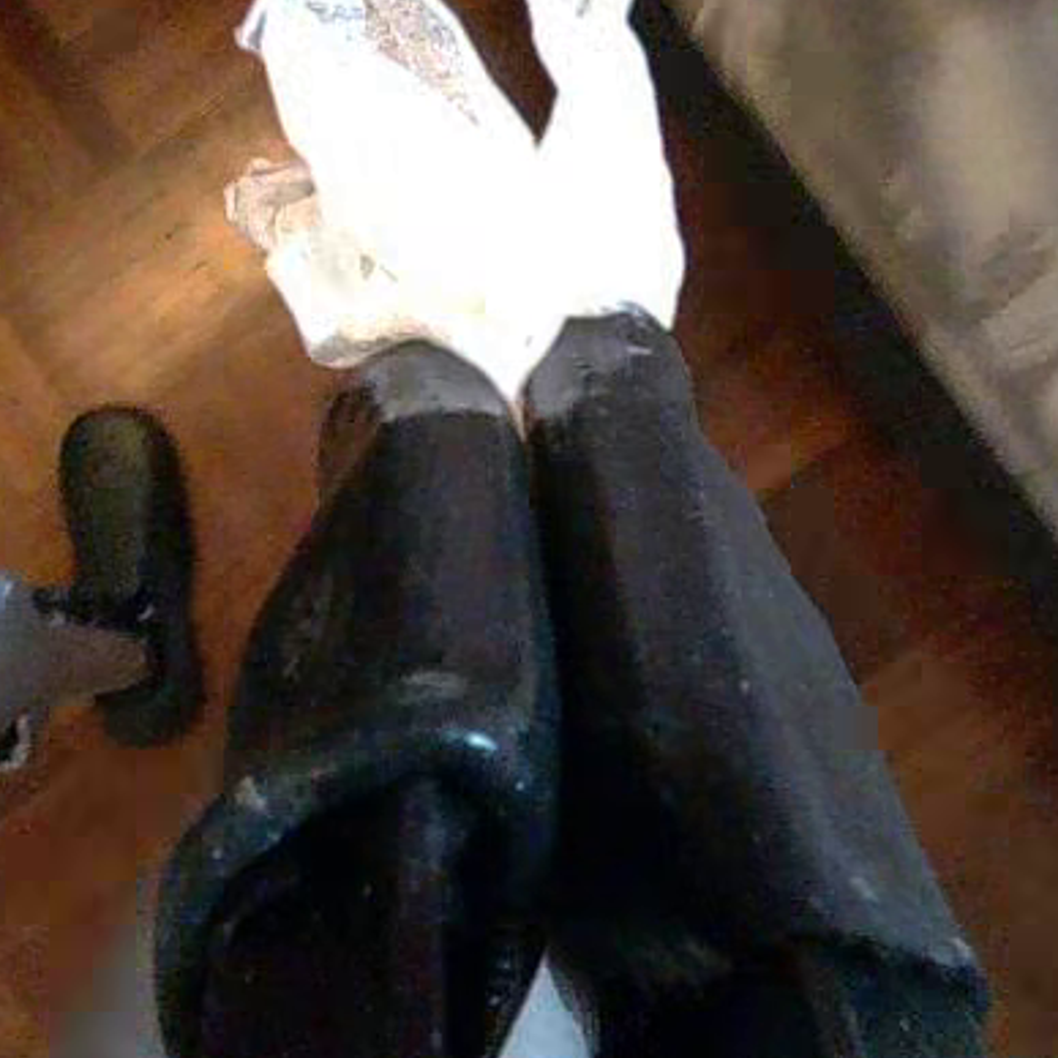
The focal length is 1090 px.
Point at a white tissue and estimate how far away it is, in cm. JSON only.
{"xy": [440, 227], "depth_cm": 8.8}
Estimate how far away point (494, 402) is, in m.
0.07
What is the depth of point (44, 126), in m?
0.64
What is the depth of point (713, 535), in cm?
6.2
